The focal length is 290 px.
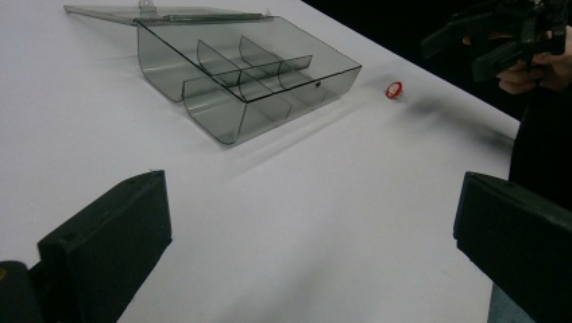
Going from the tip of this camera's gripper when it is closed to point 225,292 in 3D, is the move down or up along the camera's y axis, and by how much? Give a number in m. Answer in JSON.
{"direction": "down", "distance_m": 0.058}

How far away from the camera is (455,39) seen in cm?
36.8

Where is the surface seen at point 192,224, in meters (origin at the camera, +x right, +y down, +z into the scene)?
(-0.054, 0.036, 0.167)

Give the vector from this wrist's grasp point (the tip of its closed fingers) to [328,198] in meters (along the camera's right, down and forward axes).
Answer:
(0.022, 0.020, 0.104)

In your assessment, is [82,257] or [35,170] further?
[35,170]

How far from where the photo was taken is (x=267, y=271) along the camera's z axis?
0.525 feet

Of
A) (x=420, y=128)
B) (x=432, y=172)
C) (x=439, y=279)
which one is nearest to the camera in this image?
(x=439, y=279)

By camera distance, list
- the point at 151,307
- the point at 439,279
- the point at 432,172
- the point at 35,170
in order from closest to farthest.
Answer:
1. the point at 151,307
2. the point at 35,170
3. the point at 439,279
4. the point at 432,172

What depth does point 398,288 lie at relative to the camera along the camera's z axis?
0.179 m

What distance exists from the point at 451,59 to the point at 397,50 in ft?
0.397

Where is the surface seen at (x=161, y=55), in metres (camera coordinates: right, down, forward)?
(-0.098, -0.083, 0.228)

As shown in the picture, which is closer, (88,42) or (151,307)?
(151,307)

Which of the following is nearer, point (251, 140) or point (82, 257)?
point (82, 257)

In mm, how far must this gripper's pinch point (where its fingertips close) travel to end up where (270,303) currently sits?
75

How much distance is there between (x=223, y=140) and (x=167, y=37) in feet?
0.374

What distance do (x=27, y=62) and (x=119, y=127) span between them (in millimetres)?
96

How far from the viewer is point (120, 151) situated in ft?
0.616

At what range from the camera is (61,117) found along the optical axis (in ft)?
0.629

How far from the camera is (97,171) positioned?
0.172 meters

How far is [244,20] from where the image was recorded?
1.030 ft

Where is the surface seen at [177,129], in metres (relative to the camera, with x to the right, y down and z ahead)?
(-0.081, -0.024, 0.219)

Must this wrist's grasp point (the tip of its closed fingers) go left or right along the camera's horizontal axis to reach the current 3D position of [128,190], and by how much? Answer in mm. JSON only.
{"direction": "left", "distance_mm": 49}

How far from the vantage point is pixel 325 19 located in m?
0.573

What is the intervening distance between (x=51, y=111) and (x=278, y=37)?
0.255m

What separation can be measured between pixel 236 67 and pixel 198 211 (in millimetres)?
176

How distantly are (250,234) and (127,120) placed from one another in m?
0.123

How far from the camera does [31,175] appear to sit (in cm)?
15.7
